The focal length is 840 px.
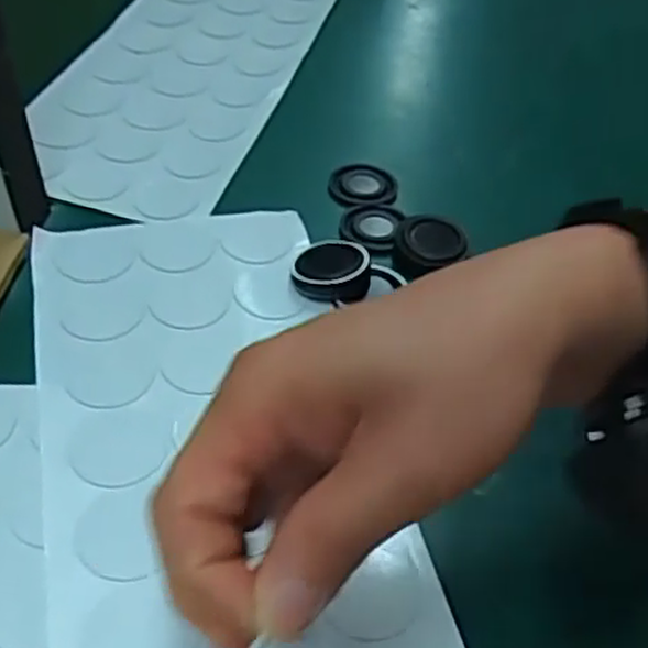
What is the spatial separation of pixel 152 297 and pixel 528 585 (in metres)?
0.22

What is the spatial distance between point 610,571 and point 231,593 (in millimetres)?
183

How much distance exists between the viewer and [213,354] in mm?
387

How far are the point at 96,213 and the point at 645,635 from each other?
331mm

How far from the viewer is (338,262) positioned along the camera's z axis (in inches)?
16.77

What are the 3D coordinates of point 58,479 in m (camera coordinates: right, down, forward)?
(-0.106, 0.062, 0.333)

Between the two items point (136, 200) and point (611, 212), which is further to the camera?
point (136, 200)

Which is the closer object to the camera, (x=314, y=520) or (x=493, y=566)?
(x=314, y=520)

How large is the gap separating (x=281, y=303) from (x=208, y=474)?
0.662 feet

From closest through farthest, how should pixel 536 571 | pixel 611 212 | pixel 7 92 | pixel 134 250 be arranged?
pixel 611 212 → pixel 536 571 → pixel 7 92 → pixel 134 250

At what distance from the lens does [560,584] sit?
13.32 inches

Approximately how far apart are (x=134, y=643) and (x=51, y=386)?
0.413ft

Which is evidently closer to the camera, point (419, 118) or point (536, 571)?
point (536, 571)

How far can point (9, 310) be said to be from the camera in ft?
1.29

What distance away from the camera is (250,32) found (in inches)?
24.06

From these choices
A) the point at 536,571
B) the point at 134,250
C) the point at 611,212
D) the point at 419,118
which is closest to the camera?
the point at 611,212

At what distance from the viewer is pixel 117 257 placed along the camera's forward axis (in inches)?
16.89

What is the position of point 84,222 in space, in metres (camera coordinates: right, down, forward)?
(-0.127, -0.053, 0.446)

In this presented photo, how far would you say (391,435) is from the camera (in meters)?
0.22

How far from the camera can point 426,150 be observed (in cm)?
106.6

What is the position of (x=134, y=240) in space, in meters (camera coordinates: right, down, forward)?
(-0.099, -0.043, 0.438)

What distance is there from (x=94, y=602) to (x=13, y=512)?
52mm

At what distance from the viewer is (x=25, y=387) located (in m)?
0.36
